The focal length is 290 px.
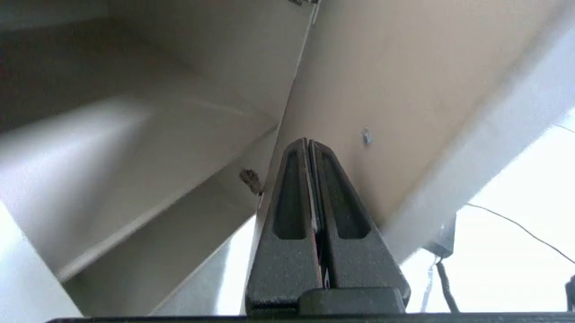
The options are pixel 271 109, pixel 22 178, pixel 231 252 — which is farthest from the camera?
pixel 231 252

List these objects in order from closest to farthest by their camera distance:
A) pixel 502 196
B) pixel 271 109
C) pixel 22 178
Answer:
pixel 22 178 → pixel 271 109 → pixel 502 196

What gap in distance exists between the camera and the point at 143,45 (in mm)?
584

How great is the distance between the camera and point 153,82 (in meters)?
0.513

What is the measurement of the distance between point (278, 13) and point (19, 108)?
1.259 ft

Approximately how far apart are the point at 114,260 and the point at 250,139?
348mm

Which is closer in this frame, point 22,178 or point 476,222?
point 22,178

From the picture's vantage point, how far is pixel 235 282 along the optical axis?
70.3cm

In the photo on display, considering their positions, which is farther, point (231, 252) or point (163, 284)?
point (231, 252)

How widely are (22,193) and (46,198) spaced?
0.024 m

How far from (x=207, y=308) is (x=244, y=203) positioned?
0.251 metres

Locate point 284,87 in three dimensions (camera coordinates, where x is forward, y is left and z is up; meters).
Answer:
(0.459, 0.003, 0.122)

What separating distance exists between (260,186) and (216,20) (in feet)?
1.040

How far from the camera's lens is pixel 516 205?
42.62 inches

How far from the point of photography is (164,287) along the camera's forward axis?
0.537 meters

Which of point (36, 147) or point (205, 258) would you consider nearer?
point (36, 147)

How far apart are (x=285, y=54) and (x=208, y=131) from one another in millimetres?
168

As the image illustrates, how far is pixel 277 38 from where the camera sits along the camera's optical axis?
0.423 metres

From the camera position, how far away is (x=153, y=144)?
417 mm

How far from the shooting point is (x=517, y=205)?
1.085 m

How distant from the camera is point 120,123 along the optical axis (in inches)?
16.88

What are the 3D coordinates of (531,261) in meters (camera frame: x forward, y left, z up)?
(0.944, -0.805, -0.318)

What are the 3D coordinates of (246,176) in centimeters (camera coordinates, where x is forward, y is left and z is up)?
(61.8, 8.4, -2.4)
